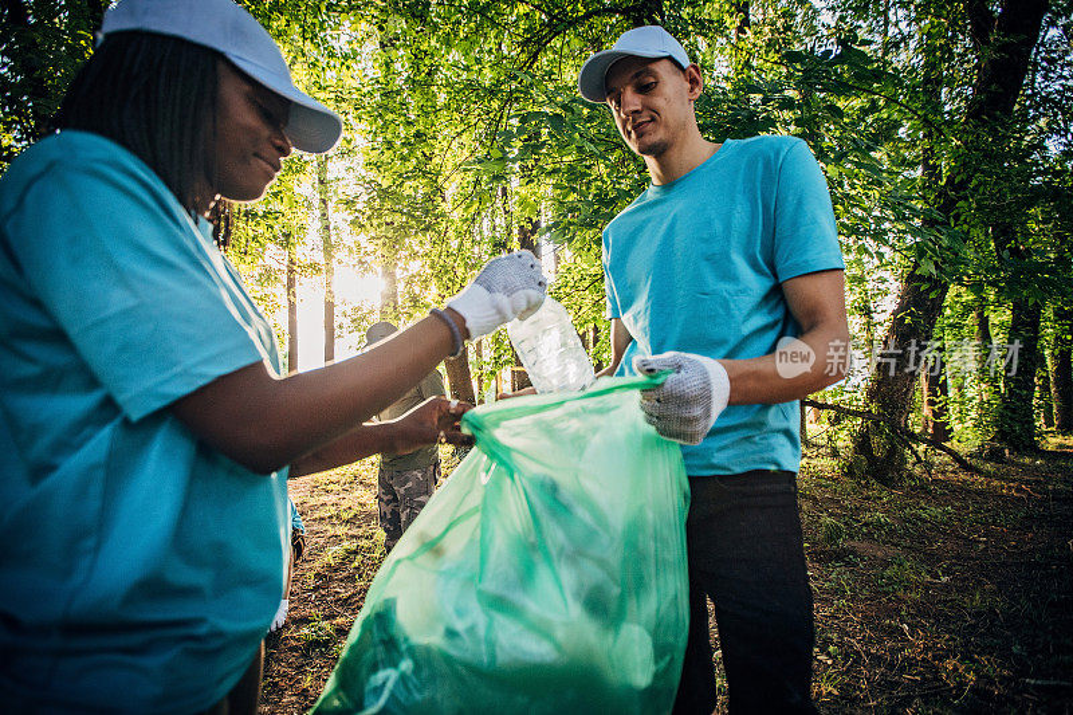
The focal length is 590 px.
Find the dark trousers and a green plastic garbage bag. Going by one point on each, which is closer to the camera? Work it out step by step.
Dark trousers: pixel (749, 594), depth: about 98.9 cm
Green plastic garbage bag: pixel (534, 573), depth: about 84.4 cm
Comparison: 84.4 < 98.9
Closer to the camera: green plastic garbage bag
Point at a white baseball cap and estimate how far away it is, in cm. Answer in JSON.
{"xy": [628, 48], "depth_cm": 122.7}
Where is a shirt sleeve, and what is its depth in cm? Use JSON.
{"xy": [129, 283], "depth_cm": 63.0}
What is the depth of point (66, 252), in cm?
63.0
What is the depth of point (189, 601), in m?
0.686
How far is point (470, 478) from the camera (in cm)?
102.3
